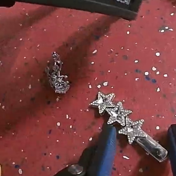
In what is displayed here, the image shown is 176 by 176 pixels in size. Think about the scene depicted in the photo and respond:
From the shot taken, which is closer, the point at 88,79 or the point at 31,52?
the point at 88,79

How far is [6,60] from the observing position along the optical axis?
7.13 inches

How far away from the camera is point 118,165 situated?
122 millimetres

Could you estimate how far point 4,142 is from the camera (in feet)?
0.49

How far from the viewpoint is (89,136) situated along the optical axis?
0.13m

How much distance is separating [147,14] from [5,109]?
147mm

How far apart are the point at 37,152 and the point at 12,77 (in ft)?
0.23

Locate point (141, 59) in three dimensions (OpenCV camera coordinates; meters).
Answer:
(0.040, -0.022, 0.145)

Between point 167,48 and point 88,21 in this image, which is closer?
point 167,48

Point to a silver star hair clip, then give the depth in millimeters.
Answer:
(128,125), 126 millimeters

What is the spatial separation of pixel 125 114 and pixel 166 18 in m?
0.09

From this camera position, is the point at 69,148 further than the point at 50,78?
No

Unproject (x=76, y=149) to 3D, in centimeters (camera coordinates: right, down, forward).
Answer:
(-0.9, 4.2, 13.3)

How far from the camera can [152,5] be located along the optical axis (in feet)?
0.53

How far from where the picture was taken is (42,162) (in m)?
0.14

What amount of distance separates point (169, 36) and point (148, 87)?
48 mm

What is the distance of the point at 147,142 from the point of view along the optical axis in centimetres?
11.7

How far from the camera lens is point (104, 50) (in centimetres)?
15.6
